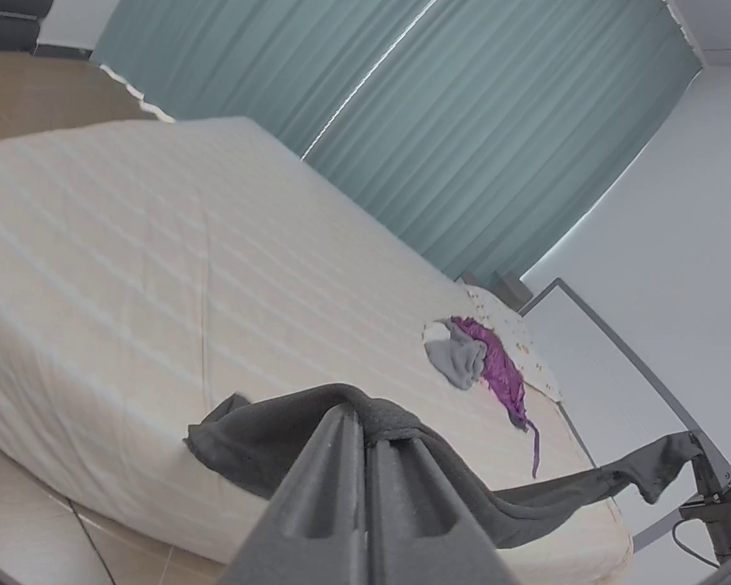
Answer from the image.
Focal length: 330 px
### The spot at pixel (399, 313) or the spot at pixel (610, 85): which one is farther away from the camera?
the spot at pixel (610, 85)

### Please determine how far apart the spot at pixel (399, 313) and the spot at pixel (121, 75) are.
approximately 7 ft

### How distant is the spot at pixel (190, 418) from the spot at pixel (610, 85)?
approximately 8 ft

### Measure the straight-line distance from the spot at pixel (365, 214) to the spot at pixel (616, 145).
approximately 6 ft

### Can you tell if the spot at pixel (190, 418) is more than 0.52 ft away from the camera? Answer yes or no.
yes

